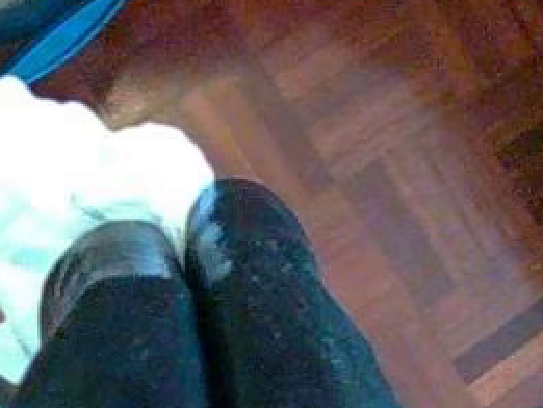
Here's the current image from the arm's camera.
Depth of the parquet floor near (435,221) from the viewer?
~71.2 cm.
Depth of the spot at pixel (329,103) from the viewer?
~69.6 cm.
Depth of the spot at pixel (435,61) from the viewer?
~71.8 cm.
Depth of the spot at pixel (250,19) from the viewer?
~68.6 cm.
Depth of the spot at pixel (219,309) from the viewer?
~6.8 cm.
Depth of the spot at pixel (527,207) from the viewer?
~73.3 cm.
